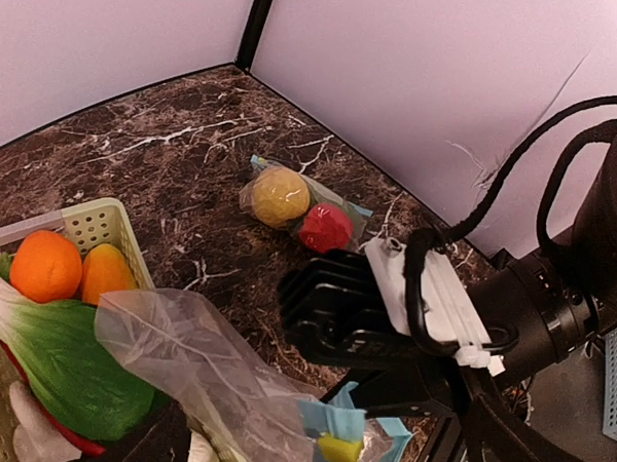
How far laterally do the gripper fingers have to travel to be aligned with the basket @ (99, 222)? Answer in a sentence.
The lateral move that lines the hand up with the basket @ (99, 222) is 0.231 metres left.

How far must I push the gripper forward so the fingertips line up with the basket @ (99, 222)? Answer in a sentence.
Along the tool axis, the basket @ (99, 222) sits beyond the tool tip by 0.229 metres.

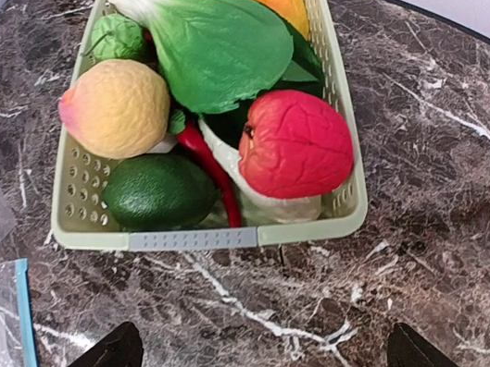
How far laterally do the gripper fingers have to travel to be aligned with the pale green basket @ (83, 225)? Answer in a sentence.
The lateral move that lines the hand up with the pale green basket @ (83, 225) is 0.138 metres left.

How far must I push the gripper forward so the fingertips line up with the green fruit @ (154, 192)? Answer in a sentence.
Along the tool axis, the green fruit @ (154, 192) sits beyond the tool tip by 0.121 metres.

